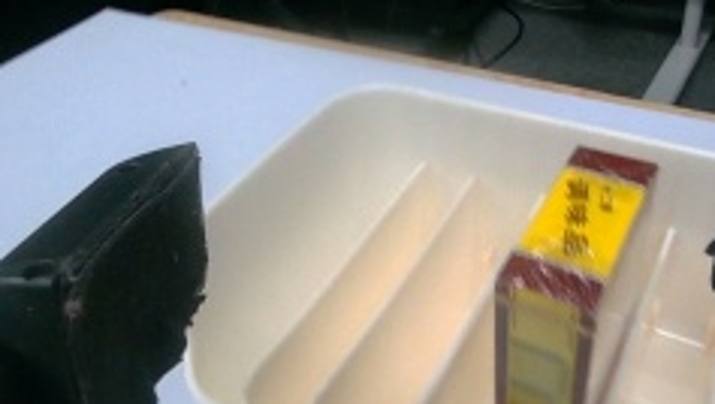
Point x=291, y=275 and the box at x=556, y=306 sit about 0.15m from each other.
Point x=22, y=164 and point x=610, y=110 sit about 0.39m from each other.
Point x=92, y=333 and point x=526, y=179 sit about 0.22m from each other.
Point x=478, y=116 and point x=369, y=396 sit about 0.12m from each other.
